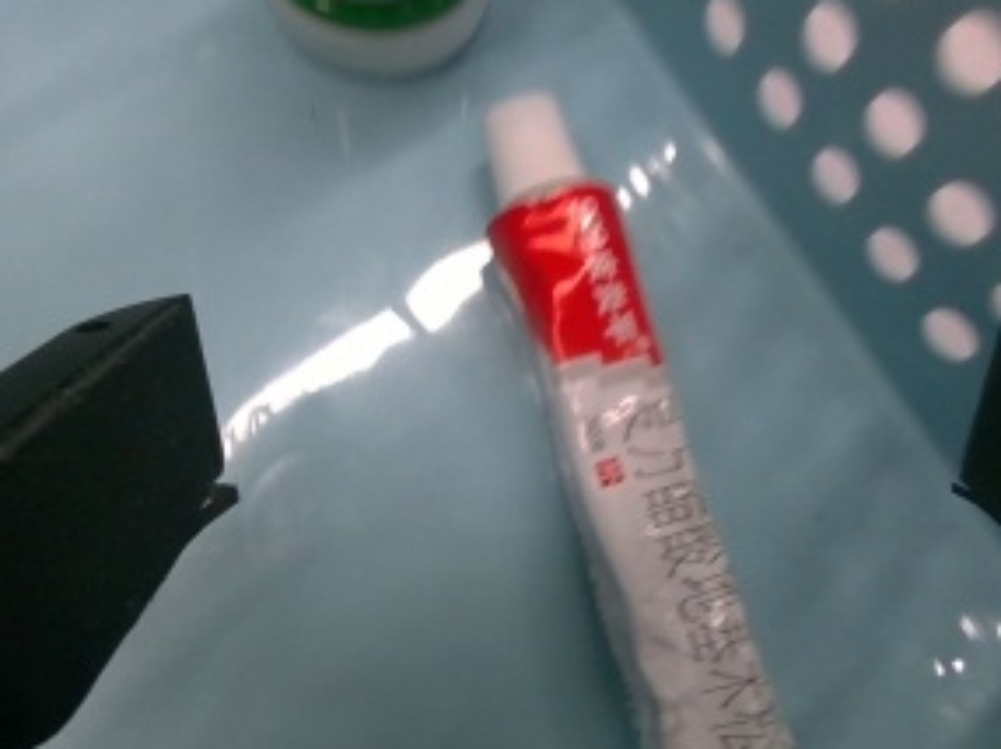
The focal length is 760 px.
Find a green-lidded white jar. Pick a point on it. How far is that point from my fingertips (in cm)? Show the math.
Where the fingertips would meet: pixel (572, 362), depth ~ 10.8 cm
Green-lidded white jar: pixel (383, 22), depth ~ 12.2 cm
Forward = object depth - fingertip depth = 12.2 - 10.8 = 1.4 cm
Right of the fingertips ~ -3.0 cm
Down from the fingertips ~ -5.6 cm
Total distance = sqrt(forward**2 + right**2 + down**2) = sqrt(1.4**2 + (-3.0)**2 + (-5.6)**2) = 6.5 cm
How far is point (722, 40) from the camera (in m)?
0.12
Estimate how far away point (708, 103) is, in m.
0.13
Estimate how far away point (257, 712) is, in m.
0.12
